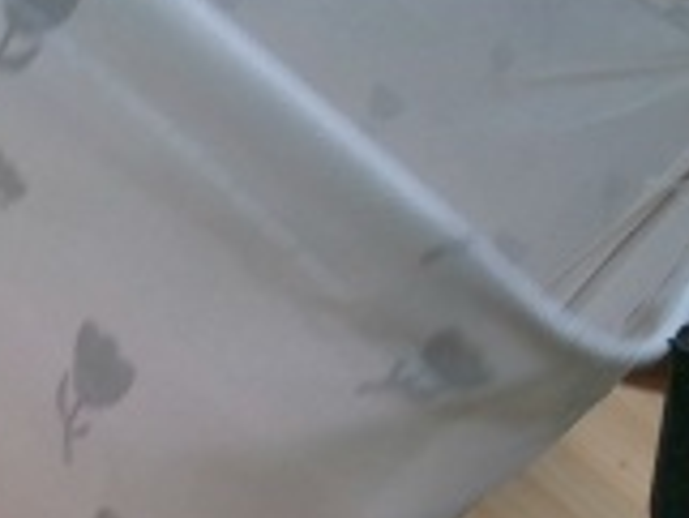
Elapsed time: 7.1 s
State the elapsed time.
7.1 s

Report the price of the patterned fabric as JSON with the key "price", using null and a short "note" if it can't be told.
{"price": null, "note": "The price can't be told from the photo."}

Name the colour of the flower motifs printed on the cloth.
Grey

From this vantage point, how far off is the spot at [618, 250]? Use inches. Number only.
16

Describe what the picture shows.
A pale cloth with a grey flower pattern is draped and folded over an edge, with a light wood-like surface and something dark visible at the lower right.

